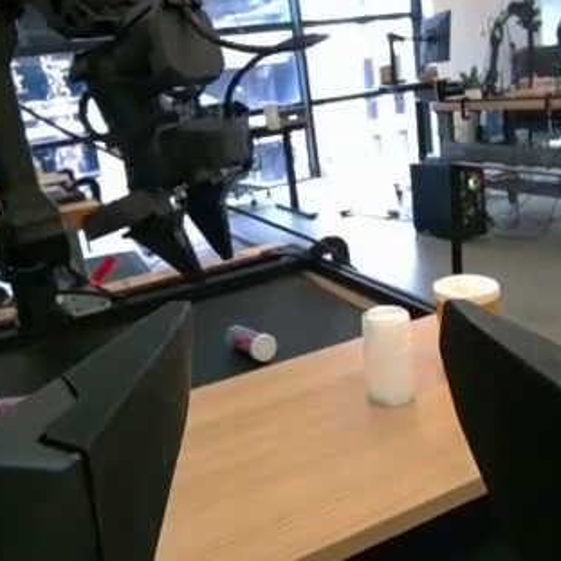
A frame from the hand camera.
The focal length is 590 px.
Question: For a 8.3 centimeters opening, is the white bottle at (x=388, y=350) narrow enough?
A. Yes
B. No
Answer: A. Yes

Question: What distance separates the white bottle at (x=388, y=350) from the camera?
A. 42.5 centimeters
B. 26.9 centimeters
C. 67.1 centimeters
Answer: A. 42.5 centimeters

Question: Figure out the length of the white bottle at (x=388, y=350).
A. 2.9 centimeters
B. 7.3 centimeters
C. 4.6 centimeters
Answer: B. 7.3 centimeters

